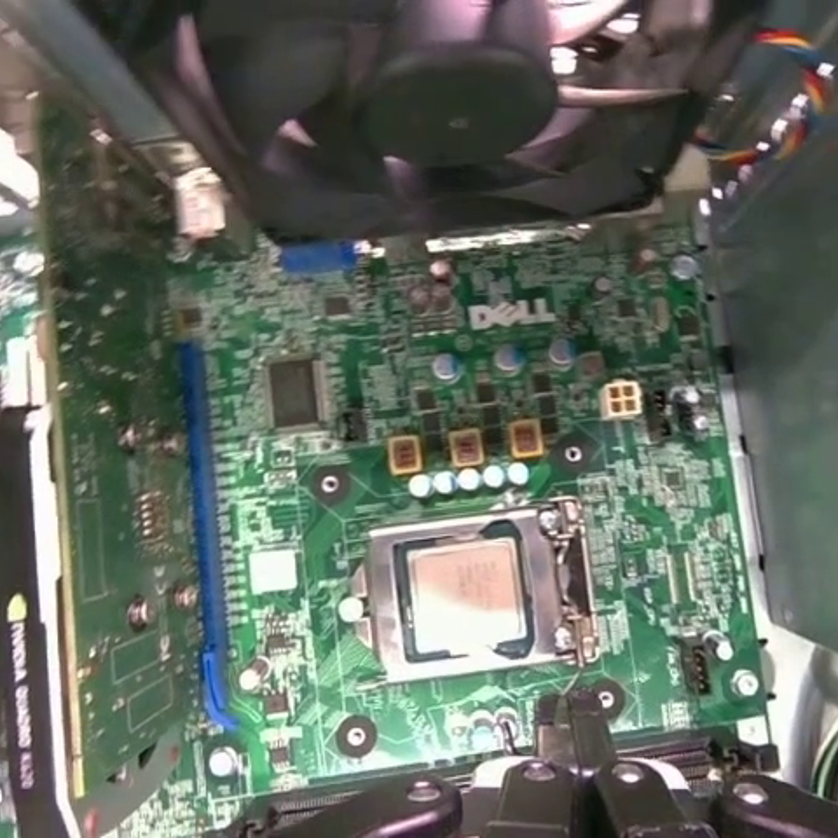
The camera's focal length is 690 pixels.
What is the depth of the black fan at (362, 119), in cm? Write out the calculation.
Physical size ≈ 9.6 cm
Edges: (175, 119), (699, 119)
Apparent size = 699 - 175 = 524 px
Depth = focal length × physical size / apparent size = 690 × 9.6 / 524 = 12.6 cm
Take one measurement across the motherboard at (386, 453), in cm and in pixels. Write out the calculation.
Physical size ≈ 17.9 cm
Edges: (56, 472), (725, 435)
Apparent size = √((725 - 56)² + (472 - 435)²) = 670 px
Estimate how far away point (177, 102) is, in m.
0.112
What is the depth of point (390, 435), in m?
0.213
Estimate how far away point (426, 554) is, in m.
0.205
